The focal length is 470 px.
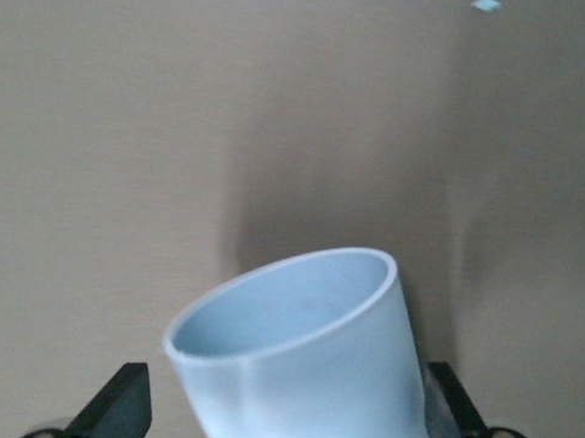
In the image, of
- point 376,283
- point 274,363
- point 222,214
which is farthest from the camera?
point 222,214

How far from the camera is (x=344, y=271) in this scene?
0.175 meters

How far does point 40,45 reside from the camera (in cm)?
18.6

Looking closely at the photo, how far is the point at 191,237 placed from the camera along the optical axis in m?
0.191

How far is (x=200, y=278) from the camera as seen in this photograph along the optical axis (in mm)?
193

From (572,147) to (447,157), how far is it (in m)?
0.047

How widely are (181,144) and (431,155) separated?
9.7 centimetres

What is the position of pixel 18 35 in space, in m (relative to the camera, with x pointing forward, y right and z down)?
(0.186, -0.108, -0.072)

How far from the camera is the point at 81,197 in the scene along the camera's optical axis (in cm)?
19.3

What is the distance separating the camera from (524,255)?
0.587ft

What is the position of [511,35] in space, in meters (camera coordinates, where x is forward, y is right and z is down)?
(0.169, 0.081, -0.068)

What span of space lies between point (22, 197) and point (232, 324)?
104 millimetres

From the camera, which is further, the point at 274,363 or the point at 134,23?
the point at 134,23

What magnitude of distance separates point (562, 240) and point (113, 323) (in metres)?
0.184

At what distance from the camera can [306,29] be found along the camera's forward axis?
175 mm

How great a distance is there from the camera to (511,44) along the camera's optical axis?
16.9cm

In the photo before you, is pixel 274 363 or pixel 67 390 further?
pixel 67 390

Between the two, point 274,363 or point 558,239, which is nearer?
point 274,363

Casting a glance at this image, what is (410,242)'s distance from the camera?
0.183 metres

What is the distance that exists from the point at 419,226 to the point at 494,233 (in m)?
0.029

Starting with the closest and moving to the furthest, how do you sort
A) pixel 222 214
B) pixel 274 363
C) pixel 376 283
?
pixel 274 363
pixel 376 283
pixel 222 214

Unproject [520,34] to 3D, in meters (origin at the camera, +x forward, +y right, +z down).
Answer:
(0.168, 0.084, -0.068)

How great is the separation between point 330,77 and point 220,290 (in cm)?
9.0
